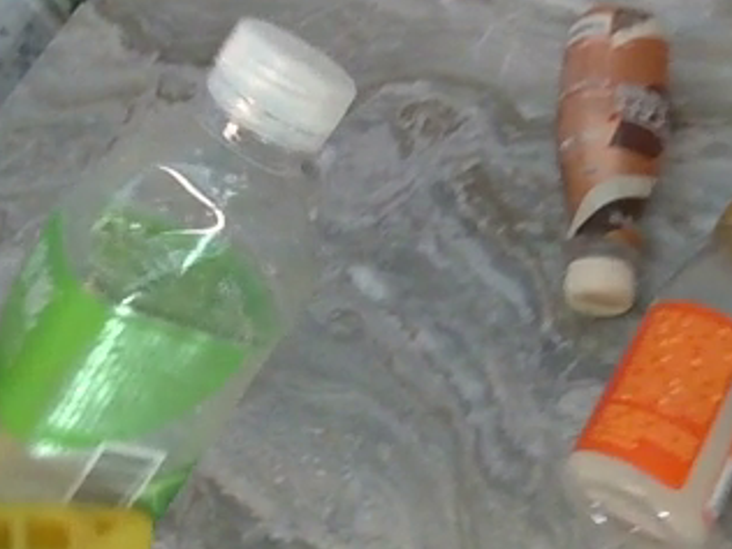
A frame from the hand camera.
A grasp on the white cap at (276, 86) requires a jaw opening of about 32 millimetres.
The span of the bottle at (170, 272) along its longest direction is 126 millimetres.
From the lens, the white cap at (276, 86) is about 207 millimetres away.
The bottle at (170, 272) is approximately 60 millimetres in width.
Seen from the camera, the bottle at (170, 272) lies at a depth of 199 millimetres.
